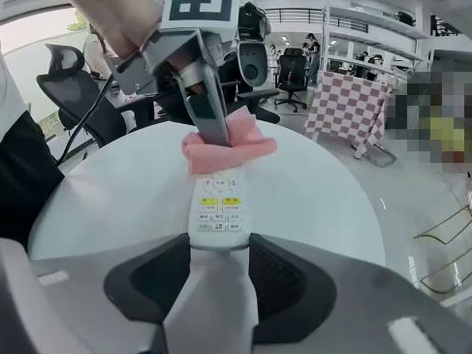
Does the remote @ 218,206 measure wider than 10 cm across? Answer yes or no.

no

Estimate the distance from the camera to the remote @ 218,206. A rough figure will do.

about 12 cm

